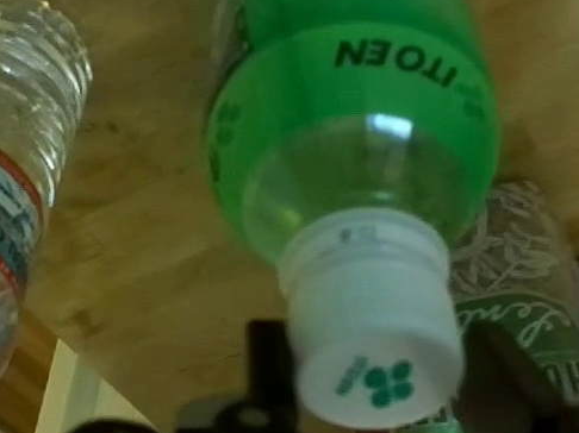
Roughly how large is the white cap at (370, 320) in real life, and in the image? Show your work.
Real size ≈ 4.0 cm
Edges: (356, 208), (385, 428)
Size in pixels = √((385 − 356)² + (428 − 208)²) = 222 px
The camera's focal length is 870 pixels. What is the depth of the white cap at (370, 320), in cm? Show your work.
Distance = focal length × real size ÷ size in pixels = 870 × 4.0 ÷ 222 = 15.7 cm
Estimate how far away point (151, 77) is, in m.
0.35
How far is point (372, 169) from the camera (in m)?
0.17
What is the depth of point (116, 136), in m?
0.38
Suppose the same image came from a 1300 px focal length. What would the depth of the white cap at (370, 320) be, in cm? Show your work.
Distance = focal length × real size ÷ size in pixels = 1300 × 4.0 ÷ 222 = 23.4 cm
